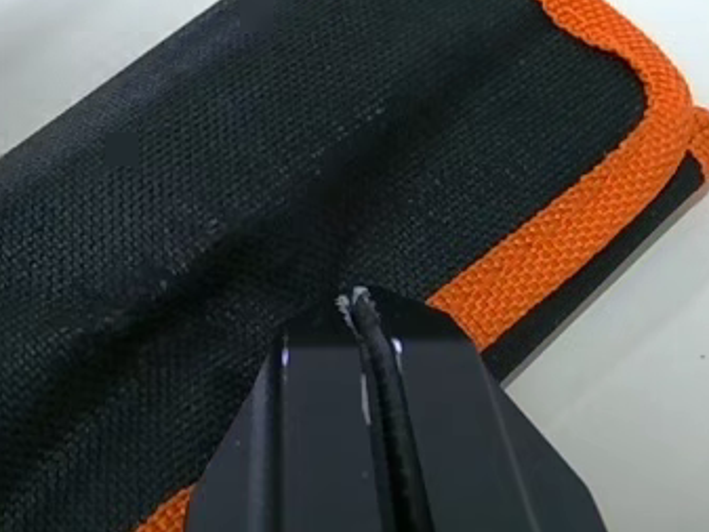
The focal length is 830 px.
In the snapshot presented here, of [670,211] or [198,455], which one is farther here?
[670,211]

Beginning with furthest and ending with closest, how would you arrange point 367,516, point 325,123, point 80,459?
point 325,123 → point 80,459 → point 367,516

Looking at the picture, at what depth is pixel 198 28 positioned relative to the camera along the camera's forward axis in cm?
13.1

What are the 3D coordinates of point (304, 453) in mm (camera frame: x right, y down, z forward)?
(-4, 15, 64)

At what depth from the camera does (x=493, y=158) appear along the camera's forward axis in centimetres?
11.8

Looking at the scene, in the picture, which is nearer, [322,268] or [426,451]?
[426,451]

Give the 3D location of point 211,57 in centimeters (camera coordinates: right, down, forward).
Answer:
(-2.2, -3.1, 12.2)

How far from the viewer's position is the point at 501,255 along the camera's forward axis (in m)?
0.112

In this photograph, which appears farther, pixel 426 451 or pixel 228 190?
pixel 228 190

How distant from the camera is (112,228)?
10.5cm

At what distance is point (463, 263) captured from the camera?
0.111m

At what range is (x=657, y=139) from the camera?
4.75 inches

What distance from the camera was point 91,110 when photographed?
12.0cm

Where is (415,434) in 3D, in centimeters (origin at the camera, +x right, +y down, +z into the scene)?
(0.5, 1.3, 6.7)

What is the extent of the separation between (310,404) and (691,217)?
7.5 cm

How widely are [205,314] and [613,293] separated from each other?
2.16 inches

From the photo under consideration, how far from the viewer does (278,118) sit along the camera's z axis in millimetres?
115

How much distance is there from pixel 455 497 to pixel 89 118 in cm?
8.2

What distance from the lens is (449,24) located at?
0.417 feet

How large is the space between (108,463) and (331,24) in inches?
2.82

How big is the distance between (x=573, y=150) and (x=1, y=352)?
8.2 centimetres

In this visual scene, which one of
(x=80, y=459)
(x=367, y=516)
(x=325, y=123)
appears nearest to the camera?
(x=367, y=516)
